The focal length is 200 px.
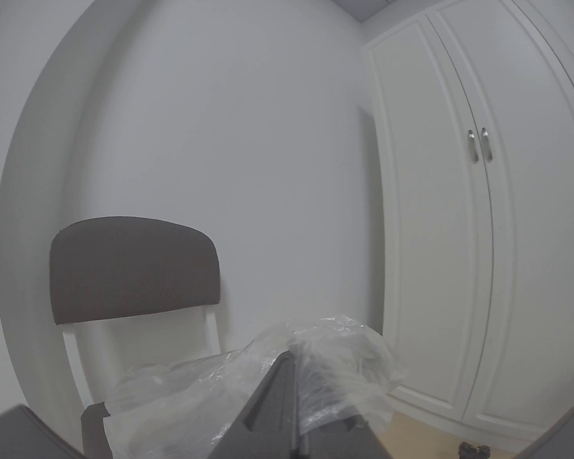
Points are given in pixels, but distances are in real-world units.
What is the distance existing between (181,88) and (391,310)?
112.8 cm

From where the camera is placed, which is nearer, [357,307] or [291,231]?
[291,231]

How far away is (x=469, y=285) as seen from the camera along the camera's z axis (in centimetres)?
47.7

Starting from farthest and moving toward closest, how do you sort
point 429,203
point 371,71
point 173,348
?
1. point 371,71
2. point 429,203
3. point 173,348

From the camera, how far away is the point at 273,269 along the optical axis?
0.715 m

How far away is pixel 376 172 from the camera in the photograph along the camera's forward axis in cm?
114.9

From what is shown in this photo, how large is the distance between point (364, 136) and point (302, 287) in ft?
3.101

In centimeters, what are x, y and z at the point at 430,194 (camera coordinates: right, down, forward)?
(49.6, -13.4, 61.3)

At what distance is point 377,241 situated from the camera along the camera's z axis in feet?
3.592

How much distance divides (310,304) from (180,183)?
64.6 centimetres

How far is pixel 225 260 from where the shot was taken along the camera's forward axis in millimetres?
623

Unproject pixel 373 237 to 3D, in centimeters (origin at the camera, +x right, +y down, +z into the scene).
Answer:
(48.1, 4.2, 107.5)

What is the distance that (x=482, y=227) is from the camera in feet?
1.510

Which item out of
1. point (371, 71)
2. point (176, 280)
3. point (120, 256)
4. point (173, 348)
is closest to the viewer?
point (120, 256)

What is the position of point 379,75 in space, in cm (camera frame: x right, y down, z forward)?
(41.7, -72.8, 76.6)

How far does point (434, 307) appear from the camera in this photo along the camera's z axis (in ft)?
1.861

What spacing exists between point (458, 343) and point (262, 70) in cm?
129.8

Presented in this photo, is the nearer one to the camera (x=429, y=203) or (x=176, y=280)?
(x=176, y=280)

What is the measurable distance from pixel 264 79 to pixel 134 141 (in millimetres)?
579

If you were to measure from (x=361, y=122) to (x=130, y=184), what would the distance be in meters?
1.205

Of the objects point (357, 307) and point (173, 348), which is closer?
point (173, 348)

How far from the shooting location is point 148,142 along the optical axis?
1.701ft

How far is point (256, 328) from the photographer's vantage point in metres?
0.652
